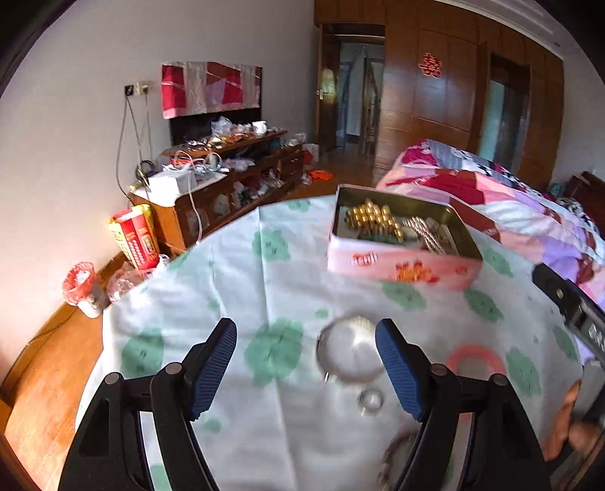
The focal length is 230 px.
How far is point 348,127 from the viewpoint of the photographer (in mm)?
3791

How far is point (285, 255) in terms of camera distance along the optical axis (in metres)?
0.29

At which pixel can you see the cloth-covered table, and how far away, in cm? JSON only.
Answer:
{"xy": [241, 286], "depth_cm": 23.8}

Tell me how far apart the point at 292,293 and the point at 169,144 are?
1482 millimetres

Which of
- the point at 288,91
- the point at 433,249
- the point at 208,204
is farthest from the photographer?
the point at 288,91

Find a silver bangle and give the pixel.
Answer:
(350, 349)

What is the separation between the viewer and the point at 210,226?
1.23 metres

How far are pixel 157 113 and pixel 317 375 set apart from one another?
155.0 centimetres

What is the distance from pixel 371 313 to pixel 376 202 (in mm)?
208

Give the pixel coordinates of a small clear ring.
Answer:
(370, 400)

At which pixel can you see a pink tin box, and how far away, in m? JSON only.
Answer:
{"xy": [401, 264], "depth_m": 0.246}

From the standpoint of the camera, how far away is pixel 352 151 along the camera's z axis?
3641mm

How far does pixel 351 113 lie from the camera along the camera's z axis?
11.701 feet

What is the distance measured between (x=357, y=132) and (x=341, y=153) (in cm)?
83.6

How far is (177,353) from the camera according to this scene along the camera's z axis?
165 millimetres

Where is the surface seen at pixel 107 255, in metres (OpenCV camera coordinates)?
(-1.178, -0.034, 1.016)

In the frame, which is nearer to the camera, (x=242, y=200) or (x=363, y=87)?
(x=242, y=200)

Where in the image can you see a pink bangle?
(476,360)

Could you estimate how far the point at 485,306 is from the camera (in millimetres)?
223

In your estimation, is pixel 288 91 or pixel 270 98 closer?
pixel 270 98

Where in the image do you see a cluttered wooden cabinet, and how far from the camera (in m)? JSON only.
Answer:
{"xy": [227, 177], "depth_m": 1.212}

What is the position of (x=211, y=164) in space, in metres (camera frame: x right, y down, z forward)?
(-0.510, -0.528, 1.122)

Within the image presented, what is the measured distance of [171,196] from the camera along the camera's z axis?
0.93 metres
